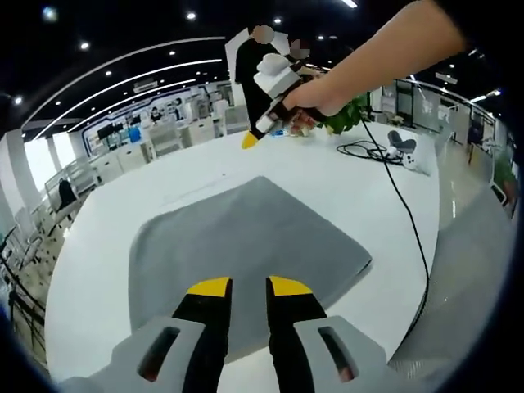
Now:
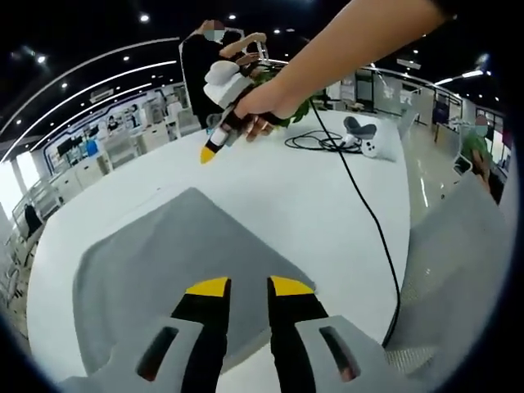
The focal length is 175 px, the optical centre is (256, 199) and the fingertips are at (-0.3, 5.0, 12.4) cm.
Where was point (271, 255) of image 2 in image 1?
[341, 237]
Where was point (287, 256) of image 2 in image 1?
[352, 238]
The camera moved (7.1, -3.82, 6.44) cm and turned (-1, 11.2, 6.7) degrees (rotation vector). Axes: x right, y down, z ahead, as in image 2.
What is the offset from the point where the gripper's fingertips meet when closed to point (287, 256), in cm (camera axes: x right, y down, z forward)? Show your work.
Same point in image 1: (352, 238)
Lens distortion: significant, but it mostly cancels in the depth
Corrected for the turn = (352, 238) rotated by (1, -11.2, -6.7) degrees = (314, 223)
Parallax in y = 223 - 256 = -33 px
Pixels from centre = 223 - 199 = 24 px
Depth = (focal length * move down - pixels from centre * move ahead) / parallax = (175 * (-3.82) - 24 * 6.44) / (-33) = (-668.5 - 154.56) / (-33) = -823.06 / (-33) = 24.9 cm
Right of the camera ~ 4.6 cm
Down from the camera ~ 8.5 cm
Offset = (right, down, depth) - fingertips = (4.6, 8.5, 24.9) - (-0.3, 5.0, 12.4) = (4.9, 3.5, 12.5) cm
Is that point where the fingertips would close? no
